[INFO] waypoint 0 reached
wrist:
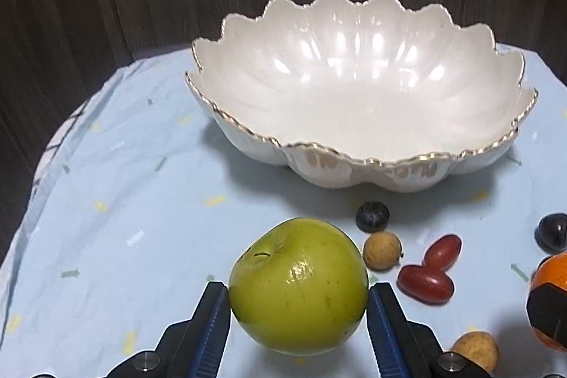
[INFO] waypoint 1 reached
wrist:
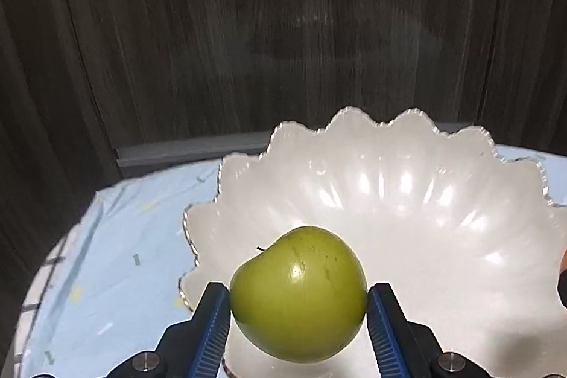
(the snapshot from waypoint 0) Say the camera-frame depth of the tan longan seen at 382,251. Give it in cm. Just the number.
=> 20.8
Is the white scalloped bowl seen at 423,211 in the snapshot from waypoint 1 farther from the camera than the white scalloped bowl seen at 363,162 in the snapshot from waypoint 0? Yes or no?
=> yes
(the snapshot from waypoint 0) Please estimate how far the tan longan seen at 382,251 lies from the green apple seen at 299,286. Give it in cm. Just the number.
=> 11.3
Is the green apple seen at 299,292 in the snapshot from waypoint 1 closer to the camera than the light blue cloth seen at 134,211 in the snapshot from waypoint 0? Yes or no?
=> yes
